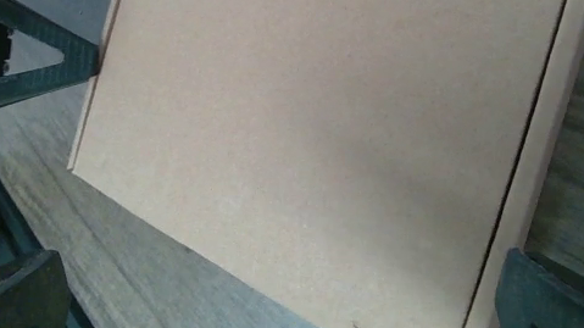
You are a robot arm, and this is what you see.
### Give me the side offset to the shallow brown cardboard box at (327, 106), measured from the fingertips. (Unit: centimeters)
That's 1.6 centimeters to the right.

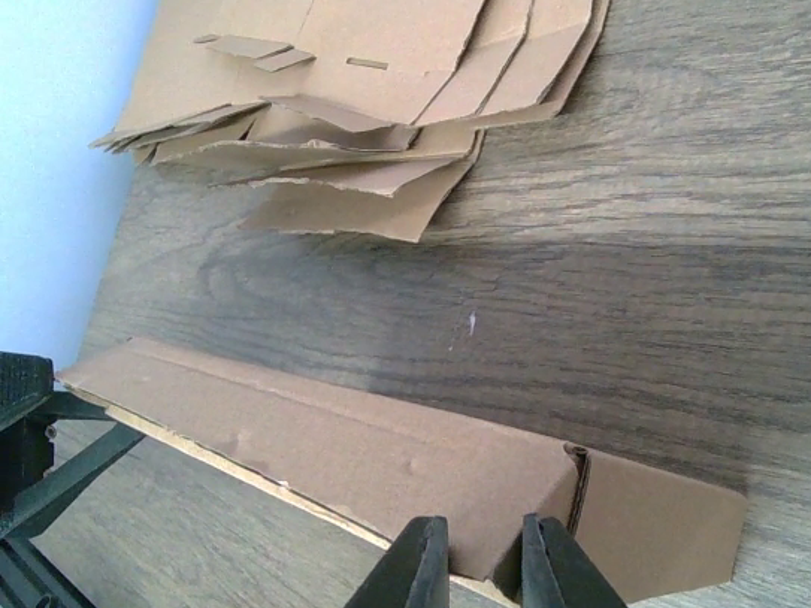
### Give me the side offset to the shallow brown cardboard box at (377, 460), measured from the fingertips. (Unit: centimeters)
That's 2.2 centimeters to the left.

